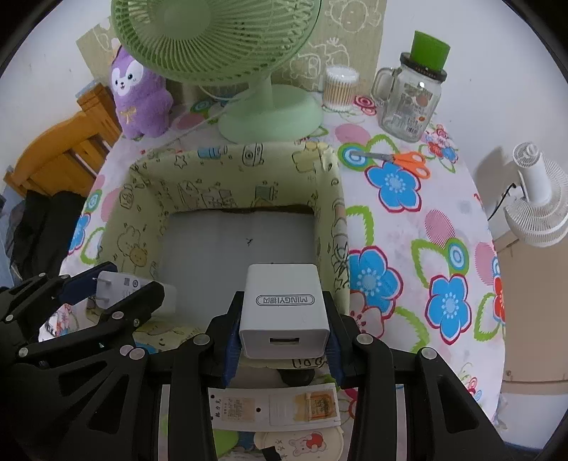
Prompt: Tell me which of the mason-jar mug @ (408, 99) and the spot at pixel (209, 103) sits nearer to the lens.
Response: the mason-jar mug @ (408, 99)

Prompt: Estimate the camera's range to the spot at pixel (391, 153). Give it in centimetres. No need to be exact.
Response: about 28 centimeters

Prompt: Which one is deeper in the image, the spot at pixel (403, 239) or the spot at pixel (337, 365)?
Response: the spot at pixel (403, 239)

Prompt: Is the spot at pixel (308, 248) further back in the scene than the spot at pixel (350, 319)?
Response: yes

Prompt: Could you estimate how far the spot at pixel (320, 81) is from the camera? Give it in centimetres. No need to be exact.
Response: about 33 centimeters

